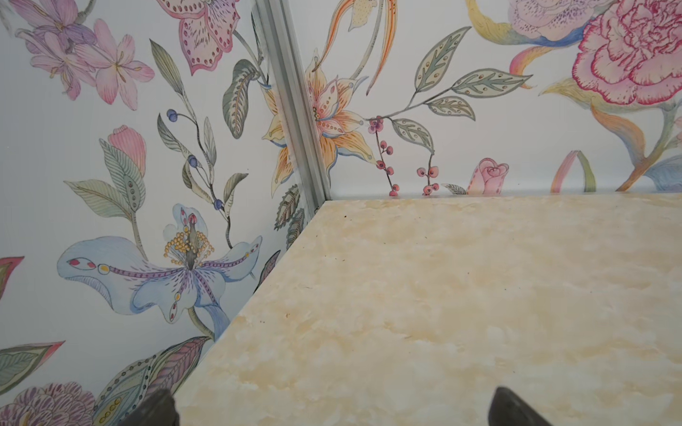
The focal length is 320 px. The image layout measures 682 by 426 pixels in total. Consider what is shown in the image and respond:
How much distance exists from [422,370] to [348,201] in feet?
0.997

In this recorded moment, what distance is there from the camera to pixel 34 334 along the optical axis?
23.5 cm

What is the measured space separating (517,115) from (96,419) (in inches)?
21.89

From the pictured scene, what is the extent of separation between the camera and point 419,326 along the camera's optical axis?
28.0 centimetres

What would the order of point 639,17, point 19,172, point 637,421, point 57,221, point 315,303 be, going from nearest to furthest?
point 637,421 < point 19,172 < point 57,221 < point 315,303 < point 639,17

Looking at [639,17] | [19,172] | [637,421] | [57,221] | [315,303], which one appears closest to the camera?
[637,421]

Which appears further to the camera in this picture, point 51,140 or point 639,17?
point 639,17

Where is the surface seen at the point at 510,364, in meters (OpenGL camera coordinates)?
(0.124, -0.104, -0.233)

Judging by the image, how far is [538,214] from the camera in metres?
0.386

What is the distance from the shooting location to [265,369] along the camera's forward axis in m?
0.272

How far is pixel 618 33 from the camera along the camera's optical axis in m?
0.362

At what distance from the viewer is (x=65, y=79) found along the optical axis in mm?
258

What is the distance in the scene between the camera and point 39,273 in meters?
0.239

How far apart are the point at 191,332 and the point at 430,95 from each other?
1.372ft

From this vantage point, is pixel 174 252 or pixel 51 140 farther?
pixel 174 252

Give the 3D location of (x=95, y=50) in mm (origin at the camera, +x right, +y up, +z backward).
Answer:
(-213, 132, -279)

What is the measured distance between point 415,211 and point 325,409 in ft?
0.928

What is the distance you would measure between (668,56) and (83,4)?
1.883ft

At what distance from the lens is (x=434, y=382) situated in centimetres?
23.3

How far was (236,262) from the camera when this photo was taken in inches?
16.73

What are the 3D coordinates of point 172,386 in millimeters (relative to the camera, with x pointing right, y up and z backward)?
(-182, -177, -337)

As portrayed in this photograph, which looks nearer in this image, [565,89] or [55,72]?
[55,72]

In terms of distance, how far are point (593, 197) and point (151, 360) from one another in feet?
1.735
